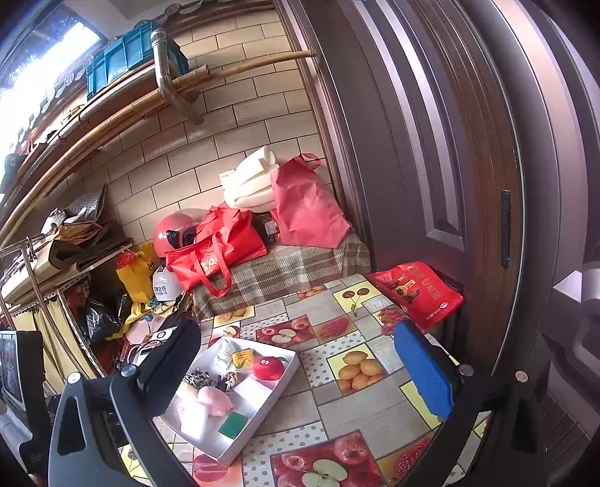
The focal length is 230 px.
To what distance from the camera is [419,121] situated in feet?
1.923

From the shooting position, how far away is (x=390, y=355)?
440mm

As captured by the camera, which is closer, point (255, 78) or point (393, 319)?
point (393, 319)

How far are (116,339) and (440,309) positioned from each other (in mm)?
1619

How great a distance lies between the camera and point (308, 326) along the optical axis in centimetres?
63.2

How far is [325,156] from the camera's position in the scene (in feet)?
3.383

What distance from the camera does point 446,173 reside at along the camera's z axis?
564mm

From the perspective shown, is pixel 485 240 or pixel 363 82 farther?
pixel 363 82

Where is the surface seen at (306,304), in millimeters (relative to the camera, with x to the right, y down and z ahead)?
(29, 164, 739)

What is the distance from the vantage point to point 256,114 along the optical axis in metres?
1.027

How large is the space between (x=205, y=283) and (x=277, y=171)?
0.504 metres

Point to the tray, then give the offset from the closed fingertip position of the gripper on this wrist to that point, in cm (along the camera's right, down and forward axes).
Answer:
(263, 416), offset (-6.8, 27.9, 23.5)

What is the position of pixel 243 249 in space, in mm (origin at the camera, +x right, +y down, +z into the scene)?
(-208, -17, 870)

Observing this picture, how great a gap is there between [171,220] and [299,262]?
2.027ft

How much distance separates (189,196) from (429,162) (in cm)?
110.4

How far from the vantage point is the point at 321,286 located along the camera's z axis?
0.819 metres

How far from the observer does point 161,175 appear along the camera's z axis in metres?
1.038

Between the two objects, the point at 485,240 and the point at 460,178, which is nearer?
the point at 485,240
